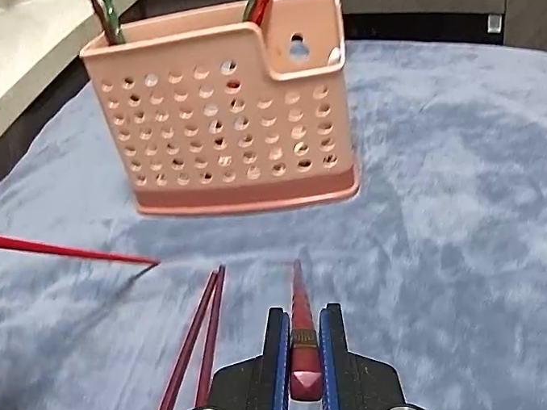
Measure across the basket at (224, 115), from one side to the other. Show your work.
Actual size ≈ 16.3 cm
Edge pixels: (207, 8), (239, 213)
Apparent size = √((239 - 207)² + (213 - 8)²) = 207 px
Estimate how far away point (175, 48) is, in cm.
31.3
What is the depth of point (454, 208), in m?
0.356
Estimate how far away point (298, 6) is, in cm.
35.4
